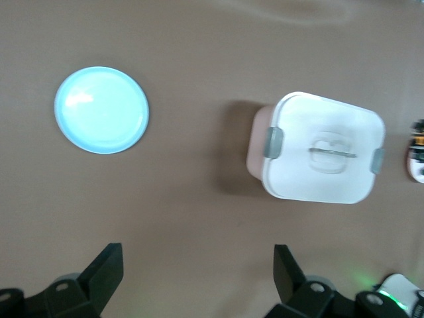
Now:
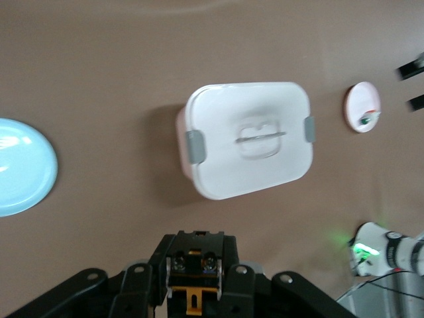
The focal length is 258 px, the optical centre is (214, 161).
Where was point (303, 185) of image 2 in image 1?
[346, 213]
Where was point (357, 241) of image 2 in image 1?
[383, 288]
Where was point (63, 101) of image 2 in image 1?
[168, 70]
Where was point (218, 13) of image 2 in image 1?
[319, 31]
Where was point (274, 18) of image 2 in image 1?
[368, 49]
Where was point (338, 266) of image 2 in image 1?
hidden
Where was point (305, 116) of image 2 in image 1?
[376, 146]
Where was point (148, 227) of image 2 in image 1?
[199, 204]
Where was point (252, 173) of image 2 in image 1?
[314, 183]
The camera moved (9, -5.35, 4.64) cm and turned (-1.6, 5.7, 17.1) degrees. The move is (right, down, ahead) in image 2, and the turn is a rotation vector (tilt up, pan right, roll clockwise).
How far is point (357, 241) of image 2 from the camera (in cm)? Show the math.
Match in image 1: (383, 288)
Lens distortion: small
With the camera's turn undone = (383, 288) rotated by (1.6, -5.7, -17.1) degrees = (373, 224)
Parallax in y = 224 − 241 = -17 px
Pixels from centre = 224 − 161 = 63 px
Depth = (focal length × move down − pixels from centre × move ahead) ÷ parallax = (258 × (-5.35) − 63 × 4.64) ÷ (-17) = (-1380.3 − 292.32) ÷ (-17) = -1672.62 ÷ (-17) = 98.4 cm
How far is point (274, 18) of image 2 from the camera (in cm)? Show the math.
Match in image 1: (368, 49)
Lens distortion: small
With the camera's turn undone = (368, 49) rotated by (1.6, -5.7, -17.1) degrees = (299, 10)
Parallax in x = 299 − 274 = 25 px
Pixels from centre = 299 − 214 = 85 px
Depth = (focal length × move right − pixels from centre × move ahead) ÷ parallax = (258 × 9 − 85 × 4.64) ÷ 25 = (2322 − 394.4) ÷ 25 = 1927.6 ÷ 25 = 77.1 cm
